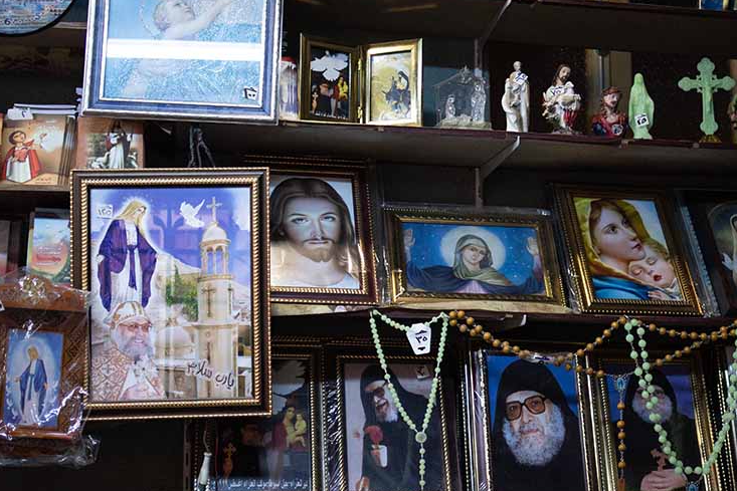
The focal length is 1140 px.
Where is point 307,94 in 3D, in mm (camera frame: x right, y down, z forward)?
(-179, -442, 3375)

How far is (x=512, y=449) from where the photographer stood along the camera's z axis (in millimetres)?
3295

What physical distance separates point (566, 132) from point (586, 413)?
865 mm

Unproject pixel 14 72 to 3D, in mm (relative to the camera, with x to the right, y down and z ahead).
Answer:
(-1062, -518, 3513)

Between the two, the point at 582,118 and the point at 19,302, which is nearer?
the point at 19,302

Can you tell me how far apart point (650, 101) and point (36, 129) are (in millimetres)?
1835

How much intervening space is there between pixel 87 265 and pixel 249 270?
430 mm

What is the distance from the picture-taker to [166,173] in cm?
313

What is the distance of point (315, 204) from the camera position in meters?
3.44

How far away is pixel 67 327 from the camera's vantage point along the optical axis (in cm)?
307

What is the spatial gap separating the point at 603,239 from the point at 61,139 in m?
1.66

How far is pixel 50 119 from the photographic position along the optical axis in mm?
3303

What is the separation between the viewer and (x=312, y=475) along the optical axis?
3.23 meters

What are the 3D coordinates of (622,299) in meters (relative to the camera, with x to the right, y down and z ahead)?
(0.78, 0.17, 3.45)

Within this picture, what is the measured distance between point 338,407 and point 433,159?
2.79 ft

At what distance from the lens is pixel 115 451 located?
3.40m

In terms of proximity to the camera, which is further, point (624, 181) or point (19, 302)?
point (624, 181)

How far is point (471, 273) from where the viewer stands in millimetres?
3427

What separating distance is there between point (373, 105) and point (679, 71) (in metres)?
1.18

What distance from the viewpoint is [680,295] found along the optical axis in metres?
3.50
